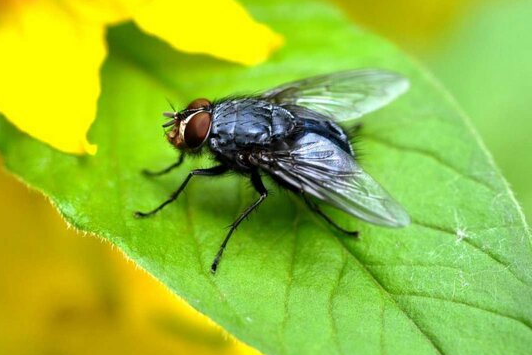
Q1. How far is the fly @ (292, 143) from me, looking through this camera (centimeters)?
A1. It's roughly 7.8 centimeters from the lens.

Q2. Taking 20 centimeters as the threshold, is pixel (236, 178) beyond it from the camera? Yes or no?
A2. no

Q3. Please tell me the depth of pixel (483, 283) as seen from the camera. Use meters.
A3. It's roughly 0.070 meters from the lens.

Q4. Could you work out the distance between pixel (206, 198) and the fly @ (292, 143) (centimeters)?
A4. 0.6 centimeters or so.

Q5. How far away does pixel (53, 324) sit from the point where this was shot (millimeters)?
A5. It's 83 millimeters away.

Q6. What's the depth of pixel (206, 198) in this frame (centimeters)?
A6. I'd estimate 7.9 centimeters.

